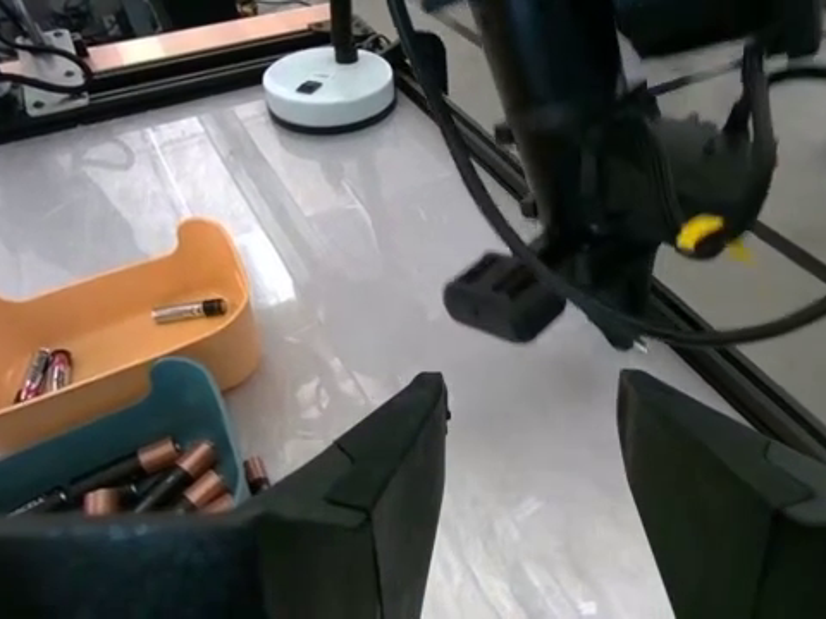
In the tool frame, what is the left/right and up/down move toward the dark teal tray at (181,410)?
Left 0.164 metres / down 0.094 metres.

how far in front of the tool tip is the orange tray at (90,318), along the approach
0.223 metres.

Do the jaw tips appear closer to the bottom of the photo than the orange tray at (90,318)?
Yes.

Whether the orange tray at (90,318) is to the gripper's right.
No.

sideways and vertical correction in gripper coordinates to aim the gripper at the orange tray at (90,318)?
Left 0.253 metres / down 0.072 metres.

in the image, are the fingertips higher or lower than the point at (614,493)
Higher.

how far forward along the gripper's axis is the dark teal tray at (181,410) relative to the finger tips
0.152 metres.

